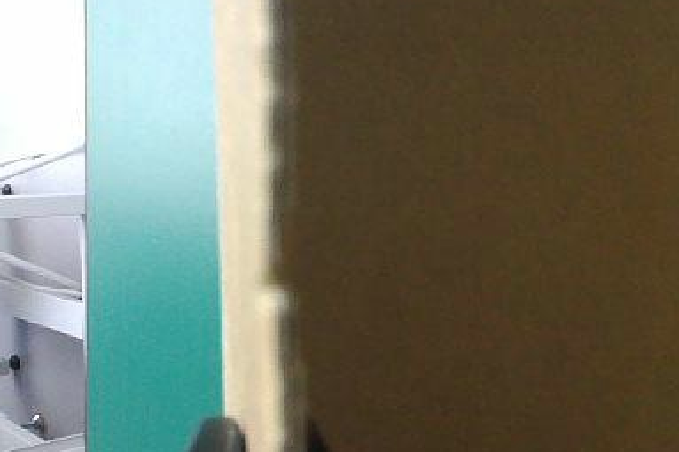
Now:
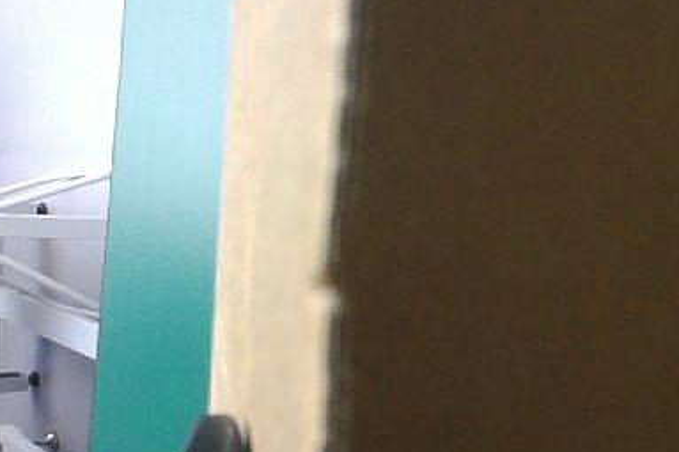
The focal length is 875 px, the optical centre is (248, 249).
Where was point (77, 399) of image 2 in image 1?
[60, 379]
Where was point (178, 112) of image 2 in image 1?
[147, 64]
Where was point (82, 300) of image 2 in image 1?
[57, 279]
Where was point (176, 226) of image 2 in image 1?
[155, 182]
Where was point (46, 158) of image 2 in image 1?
[7, 139]
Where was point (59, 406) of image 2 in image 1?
[43, 387]
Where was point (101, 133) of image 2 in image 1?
[61, 109]
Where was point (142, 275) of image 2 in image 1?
[124, 237]
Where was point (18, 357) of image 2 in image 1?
out of view
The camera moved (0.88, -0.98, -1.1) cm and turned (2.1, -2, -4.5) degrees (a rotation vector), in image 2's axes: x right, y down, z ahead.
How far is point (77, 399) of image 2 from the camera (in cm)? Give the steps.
Match in image 1: (60, 379)
Lens distortion: small
Corrected for the turn = (60, 379) rotated by (-2.1, 2, 4.5) degrees = (80, 397)
Shift in x = 80 - 77 = 3 px, too small to triangulate
Depth by eye ~ 232.9 cm
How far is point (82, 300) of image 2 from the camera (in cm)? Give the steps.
Match in image 1: (57, 279)
Lens distortion: small
Corrected for the turn = (57, 279) rotated by (-2.1, 2, 4.5) degrees = (85, 297)
Shift in x = 85 - 82 = 3 px, too small to triangulate
Depth by eye ~ 217.8 cm
